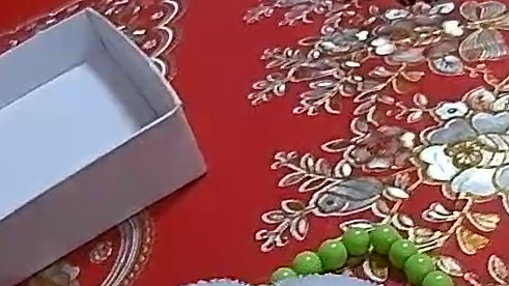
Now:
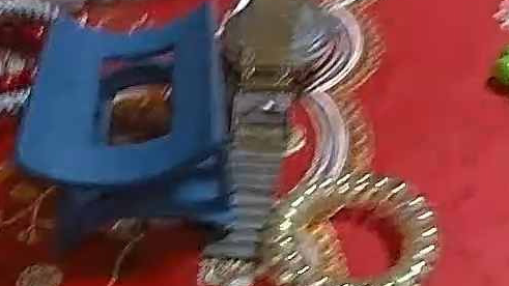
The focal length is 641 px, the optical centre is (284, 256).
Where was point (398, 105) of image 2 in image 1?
out of view
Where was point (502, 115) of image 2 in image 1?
out of view
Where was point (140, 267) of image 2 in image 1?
out of view
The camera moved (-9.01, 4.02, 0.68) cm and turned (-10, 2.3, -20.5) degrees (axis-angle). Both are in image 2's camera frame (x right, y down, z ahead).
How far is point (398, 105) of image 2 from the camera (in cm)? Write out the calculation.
Same point in image 1: out of view, so can't triangulate
Depth by eye ≈ 18.8 cm
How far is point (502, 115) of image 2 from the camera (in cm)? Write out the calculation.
Same point in image 1: out of view, so can't triangulate
Depth by eye ≈ 18.6 cm
